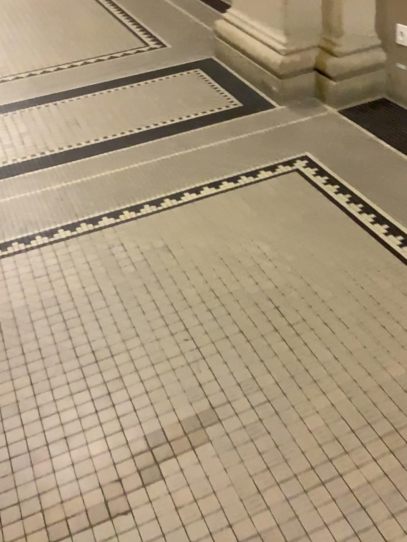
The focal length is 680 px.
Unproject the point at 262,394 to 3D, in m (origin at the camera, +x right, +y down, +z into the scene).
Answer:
(0.15, 0.31, 1.69)

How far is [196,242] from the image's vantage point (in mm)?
2282

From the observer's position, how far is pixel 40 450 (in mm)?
1635

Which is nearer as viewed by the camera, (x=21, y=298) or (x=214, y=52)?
(x=21, y=298)

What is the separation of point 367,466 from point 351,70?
2.02m

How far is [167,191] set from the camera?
2.59 metres

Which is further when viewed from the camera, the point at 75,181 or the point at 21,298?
the point at 75,181

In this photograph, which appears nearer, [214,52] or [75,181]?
[75,181]

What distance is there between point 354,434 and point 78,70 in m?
2.93

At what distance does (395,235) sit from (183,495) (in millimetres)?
1121

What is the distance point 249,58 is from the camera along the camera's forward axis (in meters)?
3.36

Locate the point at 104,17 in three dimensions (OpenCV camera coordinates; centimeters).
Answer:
(-69, -177, 470)

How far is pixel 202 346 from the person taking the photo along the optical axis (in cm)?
186

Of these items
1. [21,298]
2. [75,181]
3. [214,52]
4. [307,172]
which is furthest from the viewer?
[214,52]

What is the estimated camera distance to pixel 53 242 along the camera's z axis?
2.38 meters

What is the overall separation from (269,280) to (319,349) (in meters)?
0.34

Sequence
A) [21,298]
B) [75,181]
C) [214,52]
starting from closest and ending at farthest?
1. [21,298]
2. [75,181]
3. [214,52]

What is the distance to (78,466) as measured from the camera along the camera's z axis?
1584 mm

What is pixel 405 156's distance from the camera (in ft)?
8.49

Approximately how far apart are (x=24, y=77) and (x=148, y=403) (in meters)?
2.70

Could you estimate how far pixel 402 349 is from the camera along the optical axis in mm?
1753

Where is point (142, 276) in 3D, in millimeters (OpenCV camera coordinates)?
(-193, 18, 2156)

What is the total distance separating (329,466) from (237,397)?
303 mm
